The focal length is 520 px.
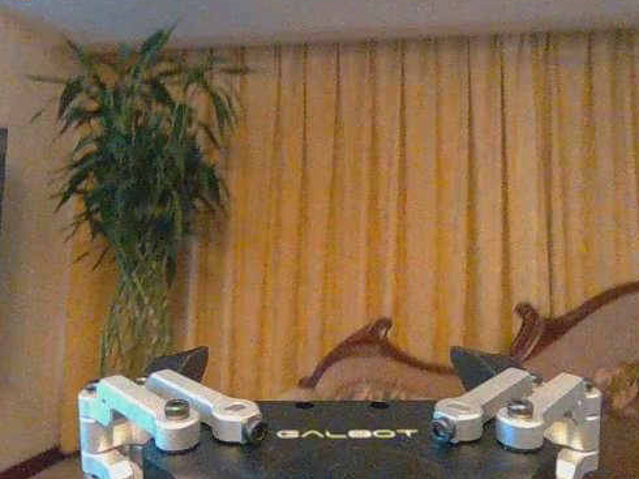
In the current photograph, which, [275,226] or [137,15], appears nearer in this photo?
[137,15]

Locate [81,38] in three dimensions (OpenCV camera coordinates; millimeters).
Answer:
(-1270, -1073, 2683)

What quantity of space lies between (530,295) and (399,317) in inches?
24.91

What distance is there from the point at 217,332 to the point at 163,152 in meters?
1.098

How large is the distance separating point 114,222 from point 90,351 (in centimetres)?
110.5

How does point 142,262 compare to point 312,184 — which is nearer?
point 142,262

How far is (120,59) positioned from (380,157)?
1517mm

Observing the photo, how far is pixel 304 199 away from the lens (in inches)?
108.65

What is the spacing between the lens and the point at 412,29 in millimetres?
2589

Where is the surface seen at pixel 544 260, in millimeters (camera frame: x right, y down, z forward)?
(1101, 102, 2542)

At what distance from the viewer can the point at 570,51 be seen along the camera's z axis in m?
2.645

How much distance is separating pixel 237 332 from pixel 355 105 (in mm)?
1371

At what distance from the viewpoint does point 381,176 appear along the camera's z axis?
2699 mm

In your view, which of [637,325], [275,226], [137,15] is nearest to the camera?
[637,325]

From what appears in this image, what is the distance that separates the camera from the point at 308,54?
9.267 ft

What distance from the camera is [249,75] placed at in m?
2.825

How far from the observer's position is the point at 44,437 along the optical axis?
2709 mm

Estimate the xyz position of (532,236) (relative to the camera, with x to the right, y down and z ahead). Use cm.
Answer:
(103.5, -1.3, 251.9)

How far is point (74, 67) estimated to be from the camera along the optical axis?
9.366 ft

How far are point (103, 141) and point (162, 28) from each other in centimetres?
79.3

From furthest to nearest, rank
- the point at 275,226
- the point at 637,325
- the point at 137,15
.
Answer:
1. the point at 275,226
2. the point at 137,15
3. the point at 637,325

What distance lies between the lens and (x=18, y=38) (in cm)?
246.4

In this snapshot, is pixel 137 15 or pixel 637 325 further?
pixel 137 15
